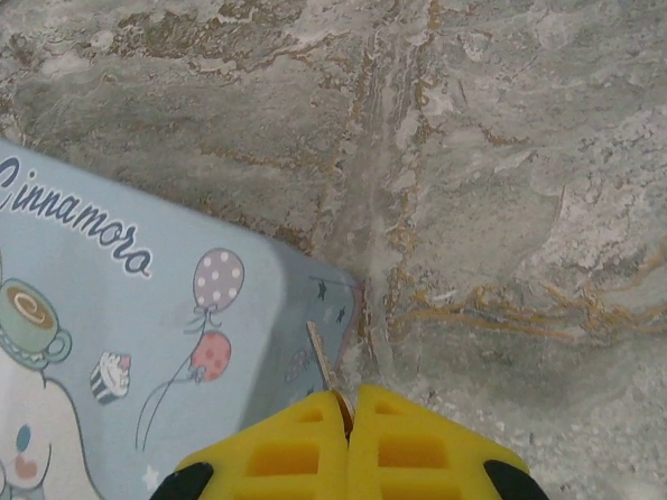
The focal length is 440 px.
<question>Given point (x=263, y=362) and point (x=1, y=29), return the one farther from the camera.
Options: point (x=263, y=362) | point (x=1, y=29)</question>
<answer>point (x=1, y=29)</answer>
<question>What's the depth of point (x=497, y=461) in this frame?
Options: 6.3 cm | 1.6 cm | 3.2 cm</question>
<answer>6.3 cm</answer>
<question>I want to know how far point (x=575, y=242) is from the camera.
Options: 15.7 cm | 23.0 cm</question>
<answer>15.7 cm</answer>
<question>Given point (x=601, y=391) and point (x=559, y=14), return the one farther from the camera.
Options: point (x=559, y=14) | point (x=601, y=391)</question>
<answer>point (x=559, y=14)</answer>
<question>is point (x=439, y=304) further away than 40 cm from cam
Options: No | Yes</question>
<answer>No</answer>
